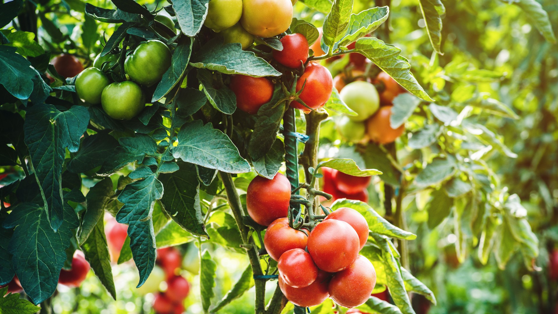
What's the depth of the ripe red tomato at (268,199) in this frame? [centimetres] Answer in JSON.
Answer:
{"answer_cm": 66}
How far is the green unripe tomato at (148,62) from where the picture was taken? [centimetres] Answer in JSON.
Answer:
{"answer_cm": 62}
Give the depth of the small green leaflet at (52,149) relative to the camera. [centimetres] Answer in JSON.
Answer:
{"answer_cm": 60}
Please report the distance between the lens and the cluster of red tomatoes at (314,250). [centimetres] Answer in JSON.
Answer:
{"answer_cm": 61}
distance from camera to the spot at (53,162)? [centimetres] Answer in JSON.
Answer:
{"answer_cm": 59}
